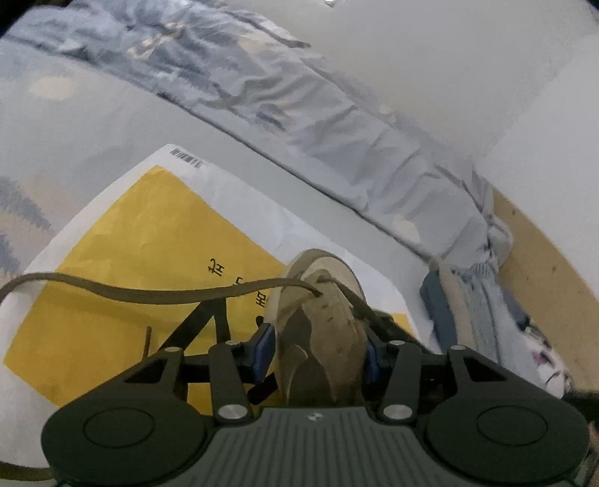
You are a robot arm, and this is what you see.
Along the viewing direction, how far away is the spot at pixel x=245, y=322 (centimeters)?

19.7

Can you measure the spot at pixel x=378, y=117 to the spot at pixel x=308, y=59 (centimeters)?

33.0

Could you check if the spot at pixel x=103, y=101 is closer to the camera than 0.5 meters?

Yes

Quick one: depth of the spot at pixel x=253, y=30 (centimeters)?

59.0

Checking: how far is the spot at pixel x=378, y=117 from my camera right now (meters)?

0.879

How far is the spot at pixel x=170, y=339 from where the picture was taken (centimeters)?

14.2

